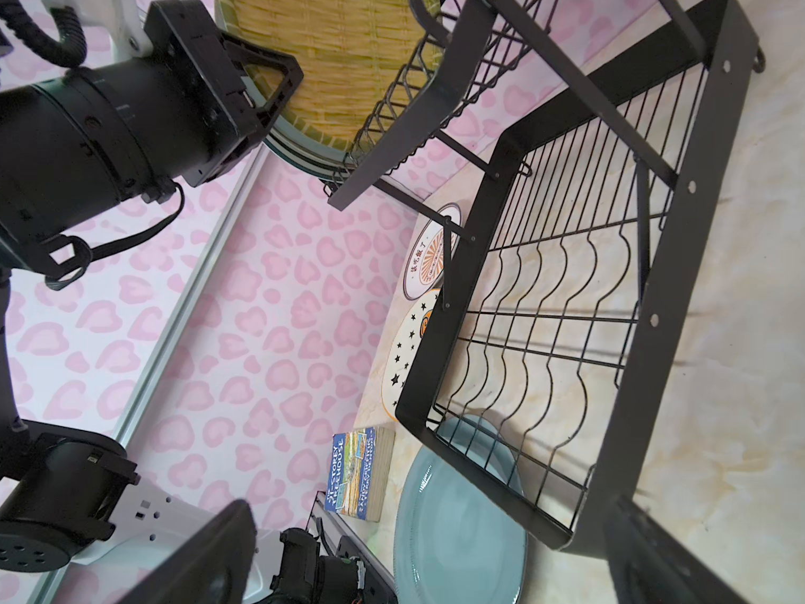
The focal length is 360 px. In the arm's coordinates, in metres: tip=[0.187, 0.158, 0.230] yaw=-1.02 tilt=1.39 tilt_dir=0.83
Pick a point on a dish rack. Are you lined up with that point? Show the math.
Dish rack: at (552, 334)
Spot straight below the gripper: (781, 597)
Gap right in the picture: about -0.074 m
Gap up in the picture: about 0.223 m
Picture right, in the arm's axes = (cos(yaw), sin(yaw)) = (cos(-1.02), sin(-1.02)) = (0.523, -0.852)
Picture up, in the arm's axes = (-sin(yaw), cos(yaw)) = (0.852, 0.523)
Move = gap right * picture right + gap up * picture up = -0.074 * (0.523, -0.852) + 0.223 * (0.852, 0.523) = (0.151, 0.180) m
Target = tip + move = (0.187, 0.158) + (0.151, 0.180) = (0.338, 0.338) m
Length of the move = sqrt(0.151^2 + 0.180^2) = 0.235 m
Lined up (within 0.02 m)? 0.235 >= 0.02, so no
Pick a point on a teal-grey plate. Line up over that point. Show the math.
Teal-grey plate: at (461, 544)
Spot straight below the gripper: (781, 597)
Gap right in the picture: about -0.251 m
Gap up in the picture: about 0.072 m
Picture right, in the arm's axes = (cos(yaw), sin(yaw)) = (cos(-1.02), sin(-1.02)) = (0.523, -0.852)
Picture up, in the arm's axes = (-sin(yaw), cos(yaw)) = (0.852, 0.523)
Move = gap right * picture right + gap up * picture up = -0.251 * (0.523, -0.852) + 0.072 * (0.852, 0.523) = (-0.070, 0.252) m
Target = tip + move = (0.187, 0.158) + (-0.070, 0.252) = (0.117, 0.410) m
Length of the move = sqrt((-0.070)^2 + 0.252^2) = 0.262 m
Lined up before moving (within 0.02 m)? 0.262 >= 0.02, so no
